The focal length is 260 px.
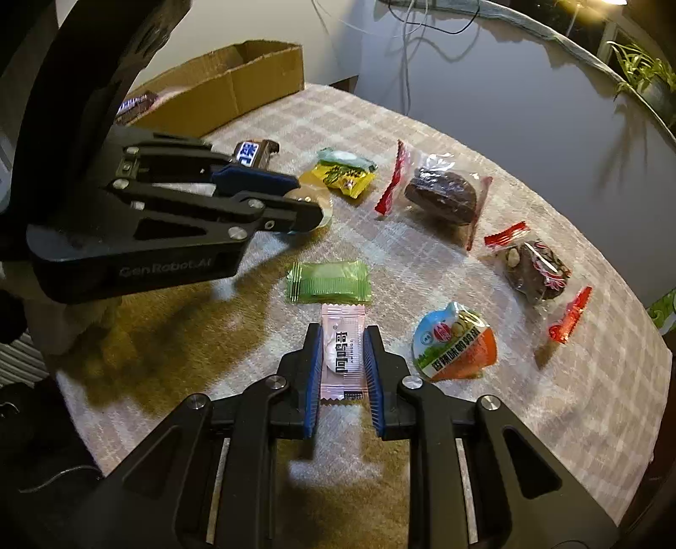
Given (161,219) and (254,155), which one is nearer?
(161,219)

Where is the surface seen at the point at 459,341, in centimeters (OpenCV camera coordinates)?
(5.8, 3.7, 11.2)

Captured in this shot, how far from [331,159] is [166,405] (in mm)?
199

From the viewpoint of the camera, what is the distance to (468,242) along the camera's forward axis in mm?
161

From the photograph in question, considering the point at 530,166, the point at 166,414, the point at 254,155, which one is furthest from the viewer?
the point at 530,166

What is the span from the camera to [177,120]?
18.7cm

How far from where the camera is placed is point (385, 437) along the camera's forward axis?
6.5cm

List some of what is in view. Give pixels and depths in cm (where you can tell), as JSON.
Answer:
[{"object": "box", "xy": [228, 91], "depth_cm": 20.6}, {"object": "pink sachet", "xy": [341, 353], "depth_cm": 12.1}, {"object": "bar", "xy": [135, 106]}]

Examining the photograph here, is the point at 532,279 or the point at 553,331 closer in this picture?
the point at 553,331

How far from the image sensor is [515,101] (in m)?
0.393

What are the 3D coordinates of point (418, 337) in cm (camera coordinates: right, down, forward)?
(4.0, 3.7, 12.4)

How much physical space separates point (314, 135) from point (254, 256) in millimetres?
136

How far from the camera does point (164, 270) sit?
0.244 ft

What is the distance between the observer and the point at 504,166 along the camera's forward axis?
524 mm

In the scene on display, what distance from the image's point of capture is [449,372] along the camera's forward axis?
11.6cm

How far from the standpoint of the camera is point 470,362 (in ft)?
0.364

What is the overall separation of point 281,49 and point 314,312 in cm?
34.1

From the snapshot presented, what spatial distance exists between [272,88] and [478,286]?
11.45 inches
